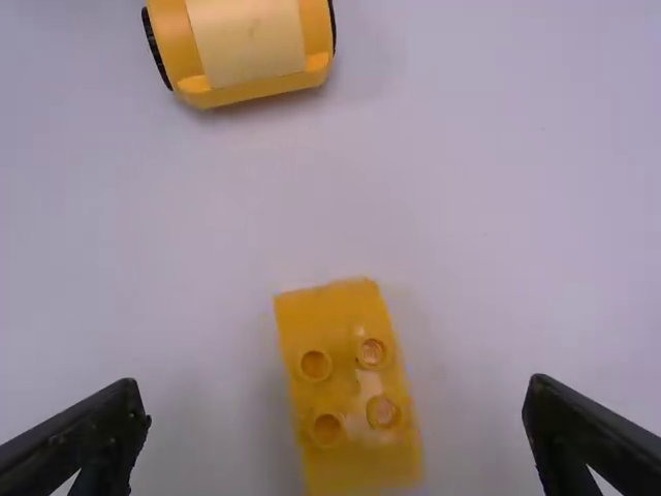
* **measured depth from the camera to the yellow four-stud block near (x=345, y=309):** 11.2 centimetres
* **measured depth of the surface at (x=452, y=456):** 12.4 centimetres
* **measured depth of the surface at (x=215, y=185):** 14.2 centimetres
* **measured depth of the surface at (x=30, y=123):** 14.3 centimetres
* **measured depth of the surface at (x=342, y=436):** 10.2 centimetres
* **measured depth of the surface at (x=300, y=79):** 13.6 centimetres
